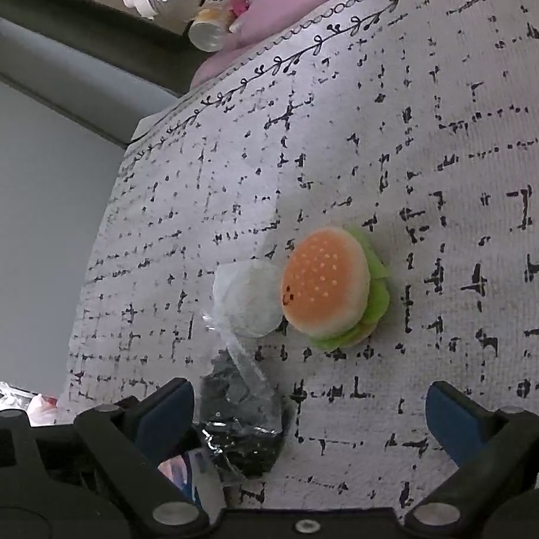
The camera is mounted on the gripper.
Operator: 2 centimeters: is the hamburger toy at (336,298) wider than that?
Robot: yep
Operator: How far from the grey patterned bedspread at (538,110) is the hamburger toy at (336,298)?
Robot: 12.6 centimeters
